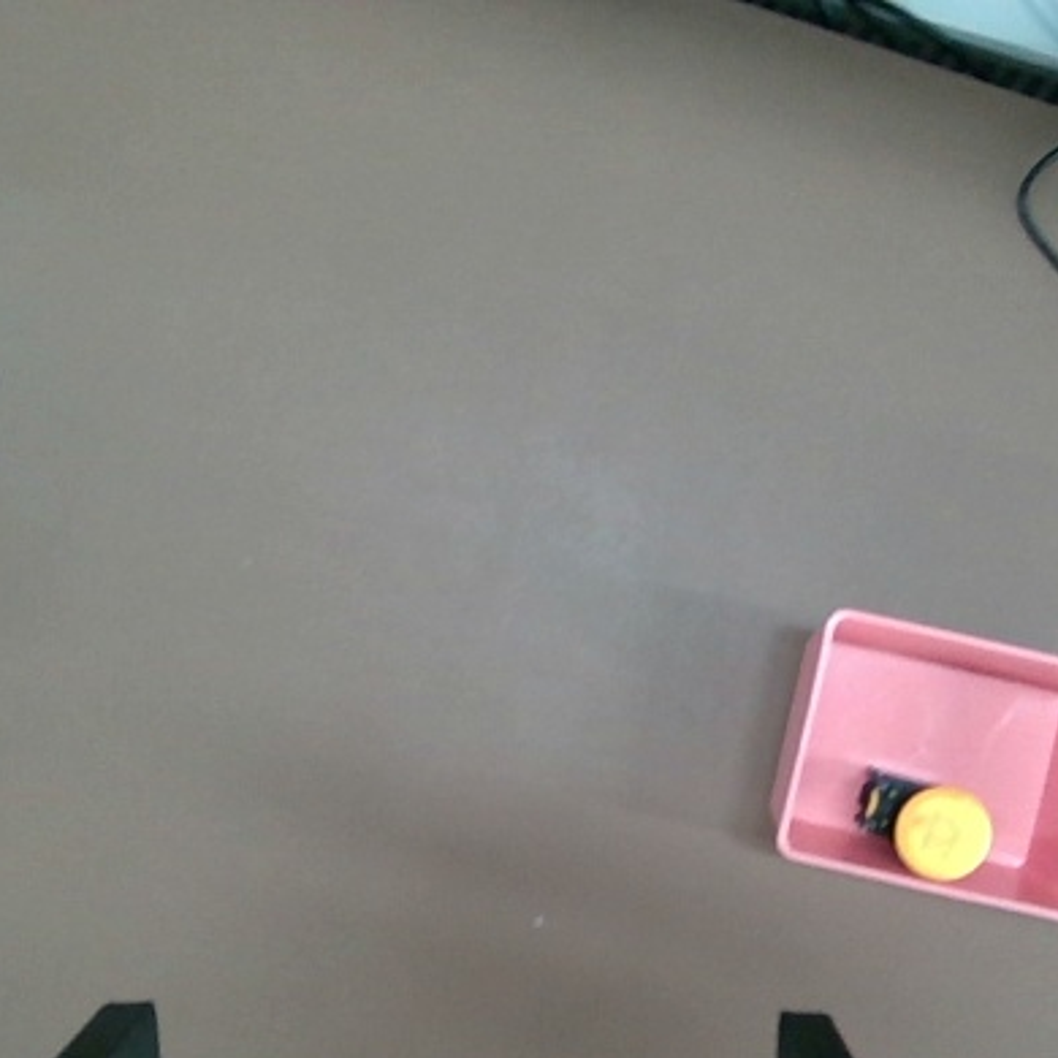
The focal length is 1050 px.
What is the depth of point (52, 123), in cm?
52.5
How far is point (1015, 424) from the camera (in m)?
0.509
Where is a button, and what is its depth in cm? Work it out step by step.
Pixel: (934, 828)
Opposite edges: (912, 875), (933, 788)
Span in pixels = √((933 - 912)² + (875 - 788)²) = 89 px
Actual span ≈ 3.7 cm
Distance from the camera = focal length · actual span / span in pixels = 1050 · 3.7 / 89 = 43.7 cm
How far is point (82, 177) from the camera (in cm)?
52.4
